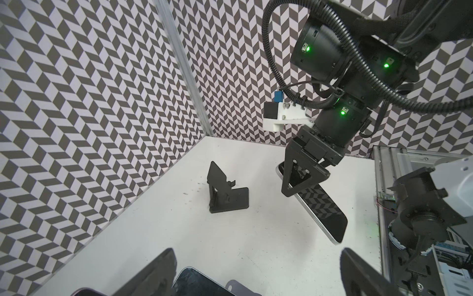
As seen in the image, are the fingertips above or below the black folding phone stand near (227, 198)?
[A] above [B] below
B
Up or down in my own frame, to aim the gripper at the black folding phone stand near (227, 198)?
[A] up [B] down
B
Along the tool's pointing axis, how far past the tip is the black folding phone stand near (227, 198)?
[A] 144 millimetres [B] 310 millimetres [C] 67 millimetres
B
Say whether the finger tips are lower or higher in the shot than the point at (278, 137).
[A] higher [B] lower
B
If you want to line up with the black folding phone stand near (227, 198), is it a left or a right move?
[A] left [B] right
A
